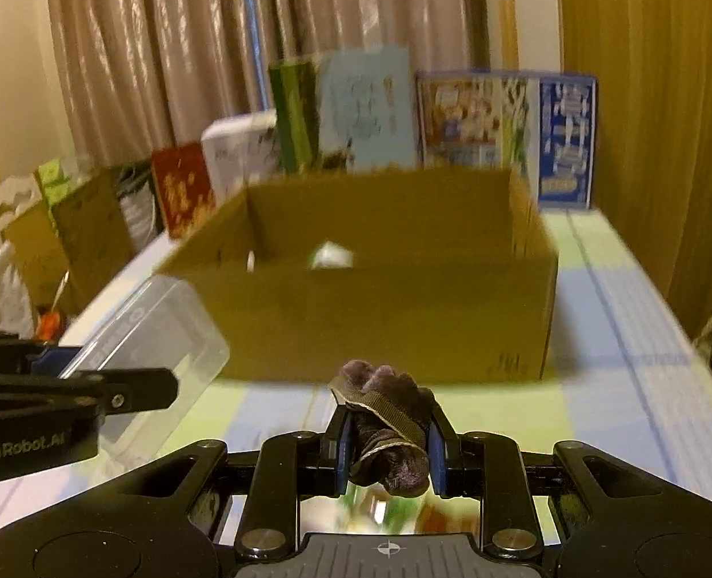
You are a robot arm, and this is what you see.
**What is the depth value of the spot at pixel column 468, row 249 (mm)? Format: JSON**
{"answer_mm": 518}

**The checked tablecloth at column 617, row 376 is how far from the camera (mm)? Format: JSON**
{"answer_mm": 336}

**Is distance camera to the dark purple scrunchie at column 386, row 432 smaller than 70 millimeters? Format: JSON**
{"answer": false}

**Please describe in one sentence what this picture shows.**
A black robotic gripper holds a dark purple, bunched fabric item above a table with a checked cloth, in front of an open cardboard box, while another gripper at the left holds a clear plastic container.

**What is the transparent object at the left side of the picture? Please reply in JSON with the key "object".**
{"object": "clear plastic container"}

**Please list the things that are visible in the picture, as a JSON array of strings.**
["robotic grippers", "dark purple bunched fabric item", "clear plastic container", "open cardboard box", "checked tablecloth", "upright books or boxes", "curtain", "wooden panel"]

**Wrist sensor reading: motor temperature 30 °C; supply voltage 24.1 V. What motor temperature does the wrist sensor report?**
30 °C

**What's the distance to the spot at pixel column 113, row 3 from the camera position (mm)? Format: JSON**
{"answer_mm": 1288}

